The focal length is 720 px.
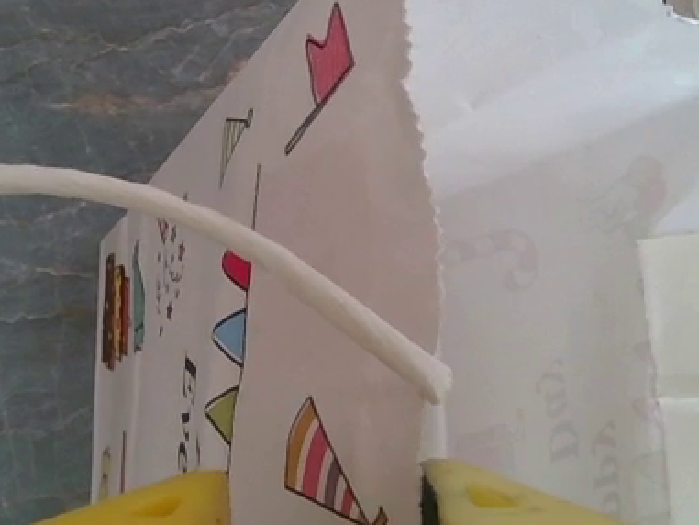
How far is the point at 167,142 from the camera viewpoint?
0.356m

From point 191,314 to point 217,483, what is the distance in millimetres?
88

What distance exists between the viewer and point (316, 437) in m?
0.108

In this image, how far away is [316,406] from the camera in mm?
109

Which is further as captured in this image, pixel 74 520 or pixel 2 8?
pixel 2 8

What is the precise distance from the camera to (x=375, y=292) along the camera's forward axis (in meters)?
0.098

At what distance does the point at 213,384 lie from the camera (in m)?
0.151

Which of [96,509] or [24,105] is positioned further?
[24,105]

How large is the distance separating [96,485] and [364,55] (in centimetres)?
25.6

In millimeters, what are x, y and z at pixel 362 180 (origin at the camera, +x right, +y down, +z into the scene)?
(2, -12, 102)

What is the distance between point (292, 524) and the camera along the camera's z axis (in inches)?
4.47

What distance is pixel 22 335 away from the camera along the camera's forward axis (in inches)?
12.22

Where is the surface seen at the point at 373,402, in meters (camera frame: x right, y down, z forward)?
(0.003, 0.018, 0.096)

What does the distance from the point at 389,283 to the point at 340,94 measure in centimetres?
3.3

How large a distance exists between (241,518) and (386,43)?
87mm

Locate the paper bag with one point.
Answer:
[560, 158]

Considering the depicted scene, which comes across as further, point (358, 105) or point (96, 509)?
point (358, 105)

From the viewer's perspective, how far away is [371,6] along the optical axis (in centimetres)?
10.4
